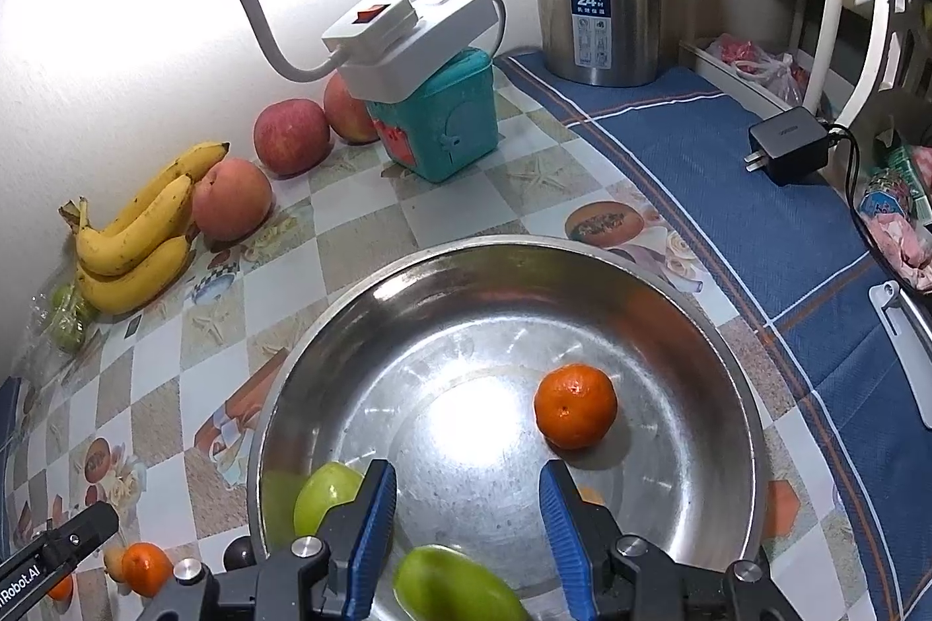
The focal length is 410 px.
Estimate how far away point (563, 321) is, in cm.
20.7
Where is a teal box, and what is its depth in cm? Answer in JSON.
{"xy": [446, 124], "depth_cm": 23.5}
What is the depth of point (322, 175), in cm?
31.5
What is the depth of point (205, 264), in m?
0.30
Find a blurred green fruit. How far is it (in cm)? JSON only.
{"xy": [459, 596], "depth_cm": 12.8}
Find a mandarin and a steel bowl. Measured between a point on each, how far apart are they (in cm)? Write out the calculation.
Mandarin: at (575, 405), depth ≈ 15.9 cm
Steel bowl: at (505, 246), depth ≈ 19.9 cm
Difference in the image plane ≈ 8.1 cm
Depth difference = 19.9 - 15.9 = 4.0 cm
Straight-line distance = sqrt(difference in the image plane^2 + depth difference^2) = sqrt(8.1^2 + 4.0^2) = 9.0 cm
